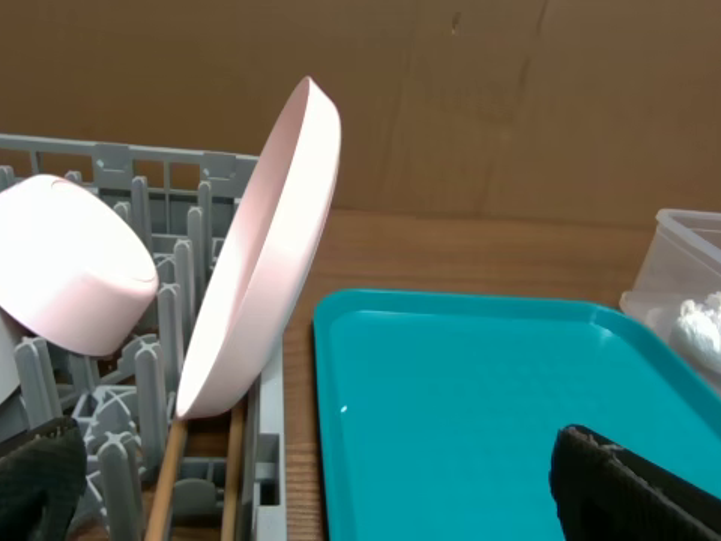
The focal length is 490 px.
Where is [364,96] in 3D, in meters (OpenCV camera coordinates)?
(0.003, -0.199, 0.563)

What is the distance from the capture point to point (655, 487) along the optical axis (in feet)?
0.236

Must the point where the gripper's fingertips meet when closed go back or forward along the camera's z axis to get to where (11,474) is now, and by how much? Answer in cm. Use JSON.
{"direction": "back", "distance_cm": 2.6}

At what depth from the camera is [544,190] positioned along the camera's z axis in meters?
0.669

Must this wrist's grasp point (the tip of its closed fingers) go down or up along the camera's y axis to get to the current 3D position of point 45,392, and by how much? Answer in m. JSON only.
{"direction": "down", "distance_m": 0.024}

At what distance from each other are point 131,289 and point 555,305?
36.7 cm

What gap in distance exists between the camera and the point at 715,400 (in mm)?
381

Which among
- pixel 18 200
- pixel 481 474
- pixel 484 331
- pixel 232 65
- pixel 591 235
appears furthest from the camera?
pixel 591 235

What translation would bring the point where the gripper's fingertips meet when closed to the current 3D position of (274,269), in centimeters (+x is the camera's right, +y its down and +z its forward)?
(-2.2, -3.4, 7.7)

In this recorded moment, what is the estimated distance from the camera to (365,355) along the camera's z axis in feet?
1.246

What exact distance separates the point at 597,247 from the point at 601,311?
19.8 cm

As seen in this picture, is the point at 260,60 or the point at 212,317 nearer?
the point at 212,317

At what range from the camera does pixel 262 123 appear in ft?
1.832

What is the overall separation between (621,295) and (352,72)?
36.8 centimetres

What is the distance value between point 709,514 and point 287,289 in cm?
13.2

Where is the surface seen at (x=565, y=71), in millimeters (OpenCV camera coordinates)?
(239, -233, 590)

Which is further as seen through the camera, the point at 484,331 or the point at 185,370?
the point at 484,331

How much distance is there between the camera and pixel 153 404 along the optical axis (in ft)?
0.750

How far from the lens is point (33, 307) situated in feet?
0.776

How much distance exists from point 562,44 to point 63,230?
0.558 m

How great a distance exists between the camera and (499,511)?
11.08 inches

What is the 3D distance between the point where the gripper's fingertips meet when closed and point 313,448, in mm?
217

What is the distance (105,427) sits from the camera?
25.9 cm

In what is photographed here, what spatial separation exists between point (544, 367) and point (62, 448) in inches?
15.06

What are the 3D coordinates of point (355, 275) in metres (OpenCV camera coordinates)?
(-0.006, 0.005, 0.485)

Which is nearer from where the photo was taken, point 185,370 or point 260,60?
point 185,370

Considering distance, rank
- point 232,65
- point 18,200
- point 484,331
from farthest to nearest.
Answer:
point 232,65, point 484,331, point 18,200
